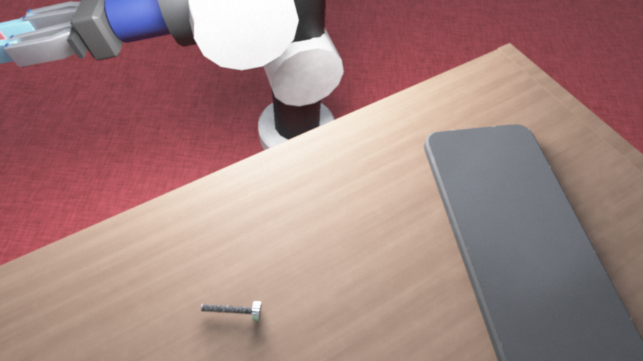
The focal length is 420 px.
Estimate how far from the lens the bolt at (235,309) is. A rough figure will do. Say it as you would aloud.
two hundred sixteen millimetres
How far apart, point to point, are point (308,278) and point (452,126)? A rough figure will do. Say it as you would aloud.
one hundred fifty-one millimetres
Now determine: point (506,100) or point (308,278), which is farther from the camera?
point (506,100)
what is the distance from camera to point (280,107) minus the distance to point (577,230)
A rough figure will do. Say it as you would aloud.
four hundred twenty-five millimetres
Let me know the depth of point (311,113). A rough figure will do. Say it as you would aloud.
six hundred eighty-four millimetres
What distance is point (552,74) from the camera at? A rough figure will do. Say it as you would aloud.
eight hundred ninety-nine millimetres
